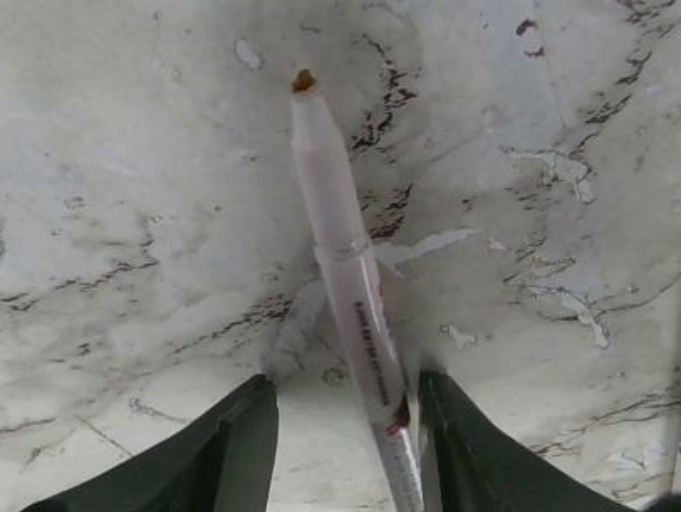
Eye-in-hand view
Point <215, 208> lies at roughly 117 mm from the camera.
The image puts point <363, 71> at a depth of 99 mm.
From where the picture was taken, point <656, 413> is about 149 mm away.
The estimated depth of point <267, 156> from the camera is 109 mm.
Of point <79, 245> and point <445, 506>, the more distant from the viewpoint is point <79, 245>.
In camera coordinates, point <530, 366> has a depth of 140 mm.
The distance separating point <530, 366> and point <267, 156> is roughly 74 mm.
